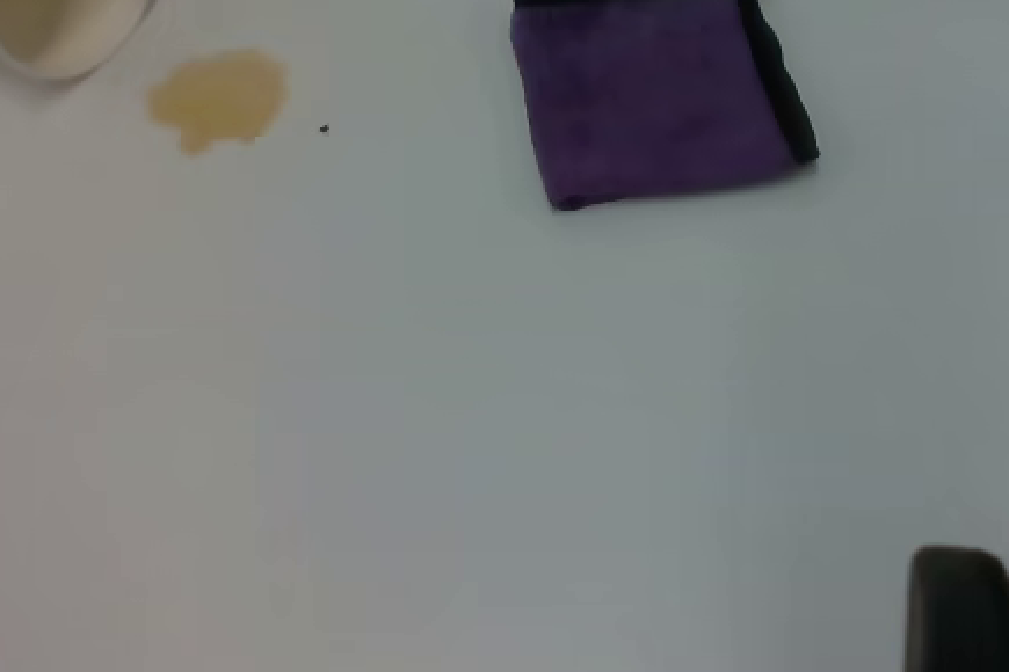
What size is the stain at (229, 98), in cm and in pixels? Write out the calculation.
Actual size ≈ 5.6 cm
Opposite edges: (151, 115), (287, 86)
Size in the image = sqrt((287 - 151)^2 + (115 - 86)^2) = 139 px
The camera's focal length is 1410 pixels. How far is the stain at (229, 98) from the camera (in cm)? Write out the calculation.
Depth = focal length * actual size / size in the image = 1410 * 5.6 / 139 = 56.8 cm
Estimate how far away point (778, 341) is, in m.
0.535
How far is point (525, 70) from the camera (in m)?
0.597
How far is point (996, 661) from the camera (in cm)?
10.4
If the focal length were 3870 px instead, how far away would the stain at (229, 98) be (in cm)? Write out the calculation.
Depth = focal length * actual size / size in the image = 3870 * 5.6 / 139 = 155.9 cm
